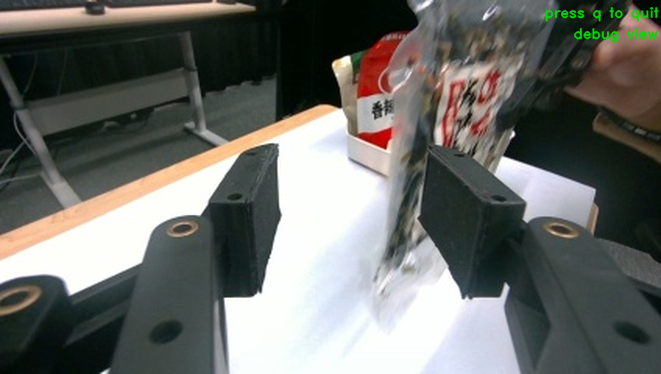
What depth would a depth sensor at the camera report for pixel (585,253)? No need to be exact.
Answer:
3 inches
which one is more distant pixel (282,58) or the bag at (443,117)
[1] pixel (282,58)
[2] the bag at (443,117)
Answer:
[1] pixel (282,58)
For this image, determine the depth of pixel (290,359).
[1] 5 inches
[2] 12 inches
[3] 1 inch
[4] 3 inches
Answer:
[2] 12 inches
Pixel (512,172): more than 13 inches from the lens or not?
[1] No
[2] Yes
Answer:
[2] Yes
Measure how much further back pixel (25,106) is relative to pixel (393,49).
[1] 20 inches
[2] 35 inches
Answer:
[2] 35 inches
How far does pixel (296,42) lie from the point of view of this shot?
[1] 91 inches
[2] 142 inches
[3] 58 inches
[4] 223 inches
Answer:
[3] 58 inches
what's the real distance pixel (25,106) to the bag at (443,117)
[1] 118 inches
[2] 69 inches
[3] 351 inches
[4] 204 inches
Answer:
[2] 69 inches
